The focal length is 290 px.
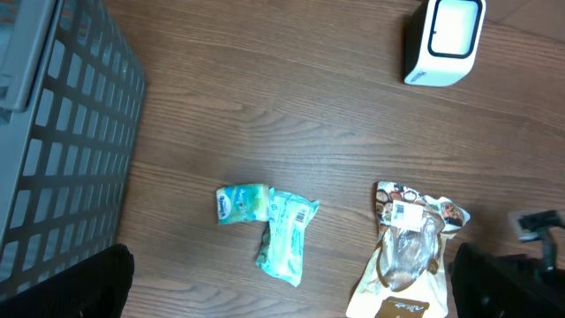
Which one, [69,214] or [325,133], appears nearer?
[69,214]

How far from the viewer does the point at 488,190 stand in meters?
0.486

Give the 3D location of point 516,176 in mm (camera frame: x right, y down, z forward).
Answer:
(403, 29, 492)

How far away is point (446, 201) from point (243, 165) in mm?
340

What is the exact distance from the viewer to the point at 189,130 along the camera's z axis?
0.442 metres

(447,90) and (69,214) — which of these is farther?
(447,90)

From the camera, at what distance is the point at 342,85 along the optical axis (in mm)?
471

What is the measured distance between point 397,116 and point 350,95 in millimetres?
88

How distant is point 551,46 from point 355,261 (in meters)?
0.525

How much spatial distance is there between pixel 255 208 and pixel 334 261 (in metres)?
0.155

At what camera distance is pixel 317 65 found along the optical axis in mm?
469

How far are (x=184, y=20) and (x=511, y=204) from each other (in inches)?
24.62

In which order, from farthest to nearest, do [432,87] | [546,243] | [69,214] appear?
[432,87], [546,243], [69,214]

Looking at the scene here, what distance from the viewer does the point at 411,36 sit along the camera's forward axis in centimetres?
46.7

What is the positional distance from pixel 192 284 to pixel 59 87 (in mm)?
322

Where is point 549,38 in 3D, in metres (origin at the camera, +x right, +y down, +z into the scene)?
(0.482, -0.220, 0.516)

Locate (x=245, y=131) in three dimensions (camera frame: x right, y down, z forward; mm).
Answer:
(-60, -45, 450)

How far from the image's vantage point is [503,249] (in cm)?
48.2

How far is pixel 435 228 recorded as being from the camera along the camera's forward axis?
0.449 meters

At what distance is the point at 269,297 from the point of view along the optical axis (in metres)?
0.440

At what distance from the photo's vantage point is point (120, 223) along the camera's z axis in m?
0.425

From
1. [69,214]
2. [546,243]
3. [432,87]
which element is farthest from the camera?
[432,87]

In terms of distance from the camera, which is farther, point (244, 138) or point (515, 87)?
point (515, 87)
